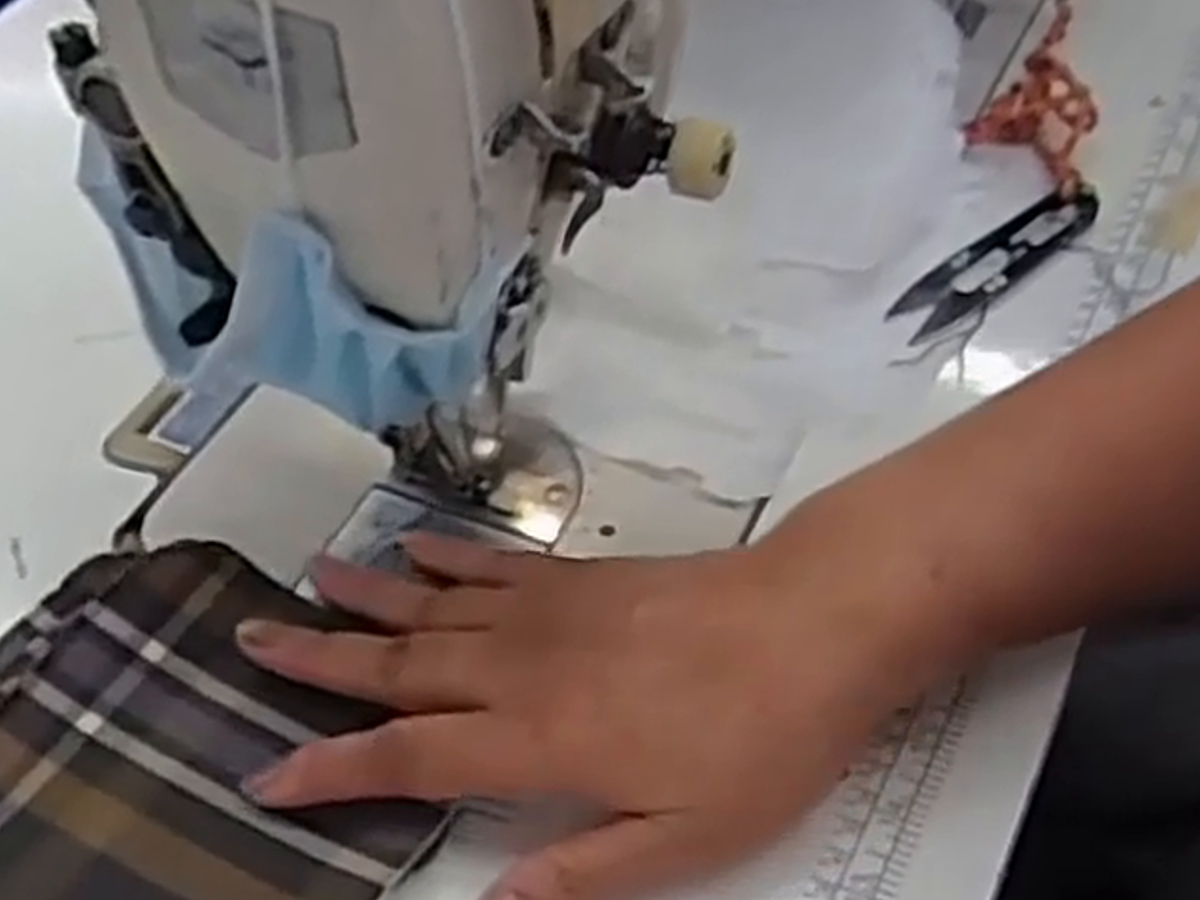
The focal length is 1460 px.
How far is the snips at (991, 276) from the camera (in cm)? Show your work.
Opposite edges: (911, 341), (1099, 202)
Physical span ≈ 8.5 cm
Span in pixels = √((1099 - 911)² + (341 - 202)²) = 234 px
Depth = focal length · physical span / span in pixels = 1460 · 8.5 / 234 = 53.0 cm
